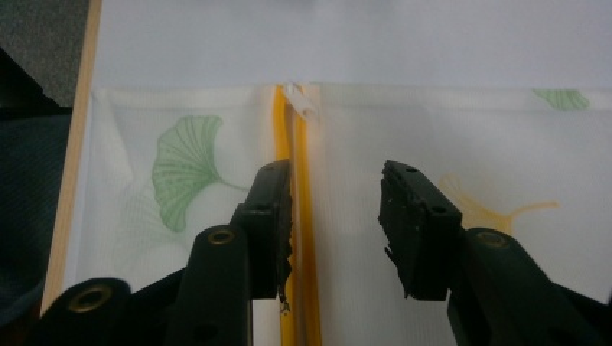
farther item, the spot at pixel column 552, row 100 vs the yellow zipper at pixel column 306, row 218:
The spot at pixel column 552, row 100
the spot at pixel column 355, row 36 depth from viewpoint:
17.7 cm
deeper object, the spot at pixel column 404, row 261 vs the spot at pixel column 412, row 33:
The spot at pixel column 412, row 33
